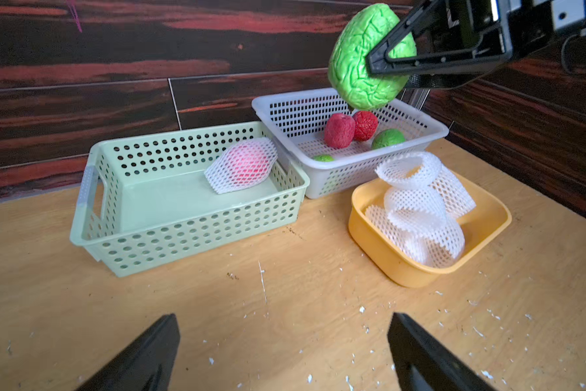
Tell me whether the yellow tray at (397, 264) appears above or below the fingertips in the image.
above
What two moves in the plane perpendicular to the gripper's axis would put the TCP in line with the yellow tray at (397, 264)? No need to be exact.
16cm to the right; 11cm down
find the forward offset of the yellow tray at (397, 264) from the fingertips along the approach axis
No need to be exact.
~16cm
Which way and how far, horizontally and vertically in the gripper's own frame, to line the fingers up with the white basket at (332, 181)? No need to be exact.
9cm to the right; 6cm down
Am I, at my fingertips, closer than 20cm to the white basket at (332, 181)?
no
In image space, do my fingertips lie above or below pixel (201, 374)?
above
